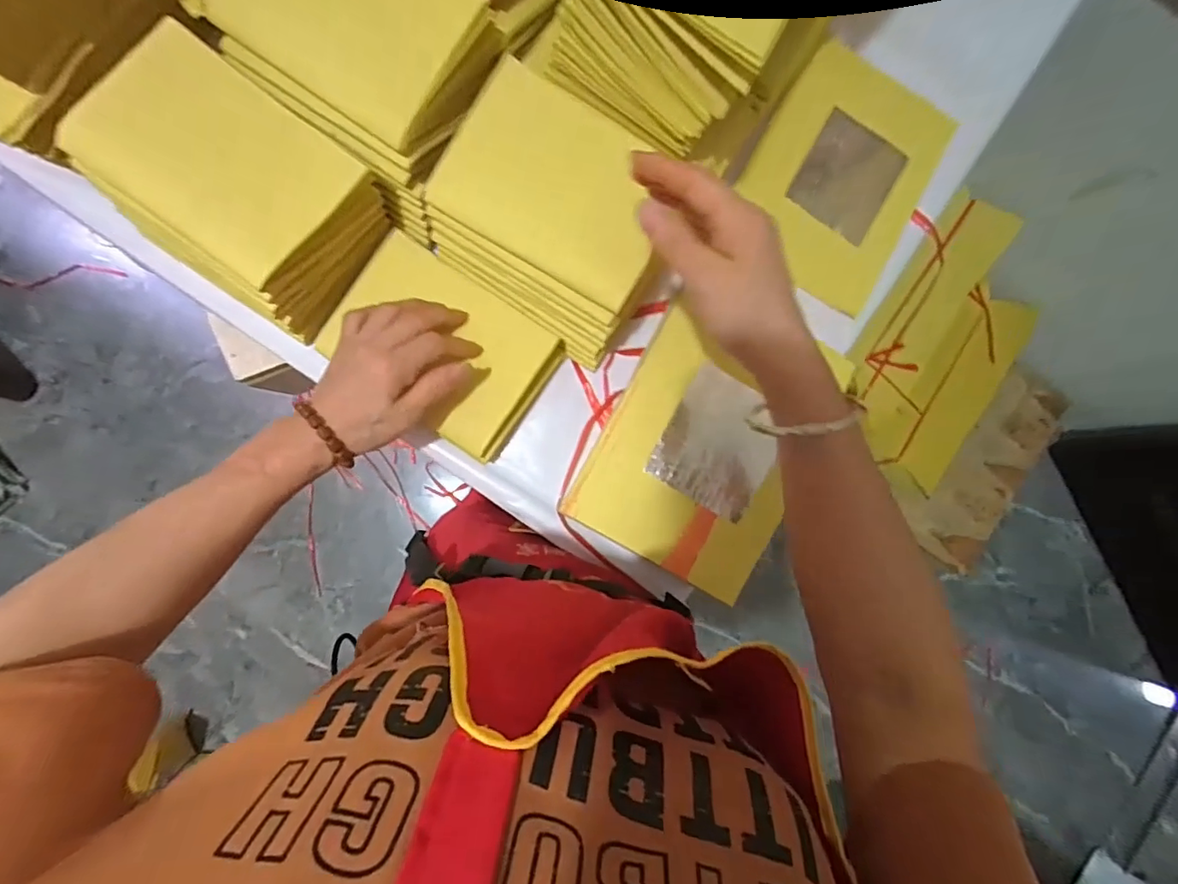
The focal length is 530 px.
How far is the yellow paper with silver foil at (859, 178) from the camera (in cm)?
49.7
